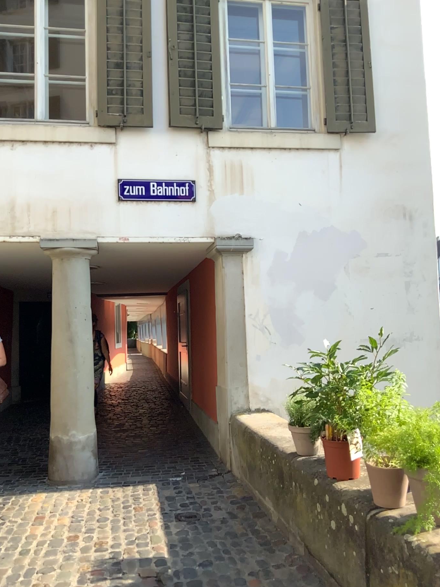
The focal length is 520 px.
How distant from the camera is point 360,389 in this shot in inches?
102

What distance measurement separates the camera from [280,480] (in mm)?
3509

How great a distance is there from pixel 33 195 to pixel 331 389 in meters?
3.38

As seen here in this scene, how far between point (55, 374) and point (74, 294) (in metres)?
0.77

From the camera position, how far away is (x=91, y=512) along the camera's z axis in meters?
3.91

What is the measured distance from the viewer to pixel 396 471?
7.66 feet

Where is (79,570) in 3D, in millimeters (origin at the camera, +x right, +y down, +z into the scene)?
(-828, 1632, 3025)

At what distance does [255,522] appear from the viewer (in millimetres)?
3626

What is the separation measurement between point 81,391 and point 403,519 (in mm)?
3341

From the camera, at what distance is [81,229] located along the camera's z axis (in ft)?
15.9

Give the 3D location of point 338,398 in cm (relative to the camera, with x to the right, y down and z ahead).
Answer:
(65, 58, 283)

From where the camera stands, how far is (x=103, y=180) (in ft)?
16.2

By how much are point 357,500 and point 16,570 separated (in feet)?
6.72

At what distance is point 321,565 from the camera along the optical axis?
2.86 metres

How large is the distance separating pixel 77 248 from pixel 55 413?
154 centimetres

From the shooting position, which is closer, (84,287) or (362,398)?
(362,398)

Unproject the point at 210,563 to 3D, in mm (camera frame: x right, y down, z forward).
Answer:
(-59, 1624, 3091)

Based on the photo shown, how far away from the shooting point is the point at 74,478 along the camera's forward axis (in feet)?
15.2

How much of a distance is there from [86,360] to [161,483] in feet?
4.33
